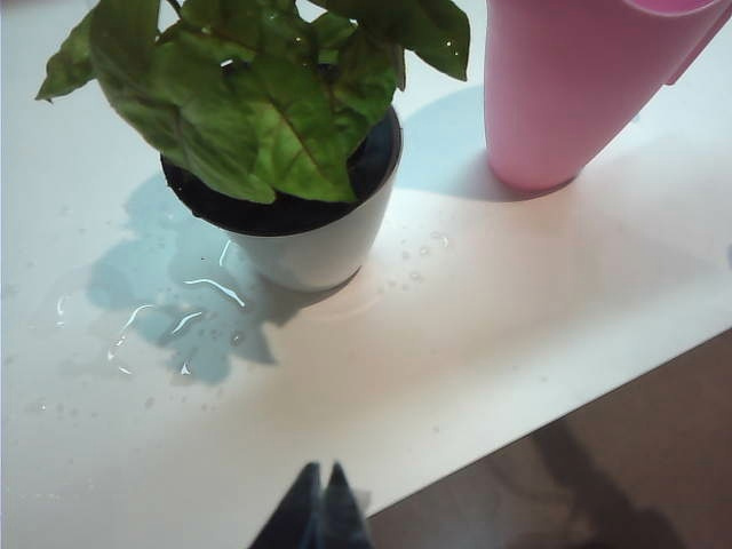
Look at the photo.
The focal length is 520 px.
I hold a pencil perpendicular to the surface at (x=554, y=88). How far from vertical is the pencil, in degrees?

78

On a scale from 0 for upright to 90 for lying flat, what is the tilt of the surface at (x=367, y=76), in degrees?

86

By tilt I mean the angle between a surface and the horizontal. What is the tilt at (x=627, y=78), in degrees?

77

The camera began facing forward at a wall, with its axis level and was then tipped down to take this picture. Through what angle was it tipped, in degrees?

62

